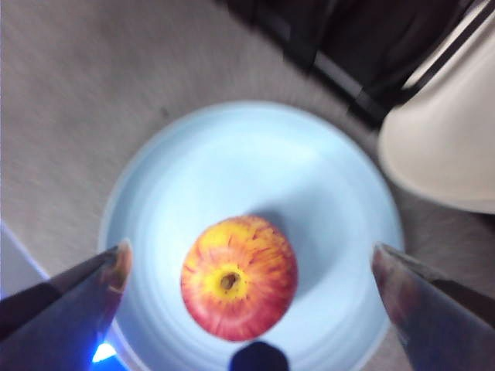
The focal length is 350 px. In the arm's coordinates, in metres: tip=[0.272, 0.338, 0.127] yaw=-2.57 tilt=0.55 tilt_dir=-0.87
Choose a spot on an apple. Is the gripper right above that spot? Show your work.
Apple: pixel (240, 268)
Spot straight below the gripper: (258, 250)
Error right in the picture ≈ -0.009 m
Error up in the picture ≈ -0.010 m
Picture right, in the arm's axes = (cos(yaw), sin(yaw)) = (cos(-2.57), sin(-2.57)) = (-0.841, -0.541)
Picture up, in the arm's axes = (-sin(yaw), cos(yaw)) = (0.541, -0.841)
Move = error right × picture right + error up × picture up = -0.009 × (-0.841, -0.541) + (-0.010) × (0.541, -0.841) = (0.002, 0.013) m
New position = tip + move = (0.272, 0.338) + (0.002, 0.013) = (0.274, 0.351) m
Distance to move = √(0.002² + 0.013²) = 0.013 m
Lined up (within 0.02 m)? 0.013 < 0.02, so yes
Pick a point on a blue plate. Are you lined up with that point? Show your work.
Blue plate: pixel (268, 160)
Spot straight below the gripper: (258, 250)
Error right in the picture ≈ 0.004 m
Error up in the picture ≈ 0.063 m
Picture right, in the arm's axes = (cos(yaw), sin(yaw)) = (cos(-2.57), sin(-2.57)) = (-0.841, -0.541)
Picture up, in the arm's axes = (-sin(yaw), cos(yaw)) = (0.541, -0.841)
Move = error right × picture right + error up × picture up = 0.004 × (-0.841, -0.541) + 0.063 × (0.541, -0.841) = (0.031, -0.055) m
New position = tip + move = (0.272, 0.338) + (0.031, -0.055) = (0.303, 0.283) m
Distance to move = √(0.031² + (-0.055)²) = 0.063 m
Lined up (within 0.02 m)? 0.063 ≥ 0.02, so no
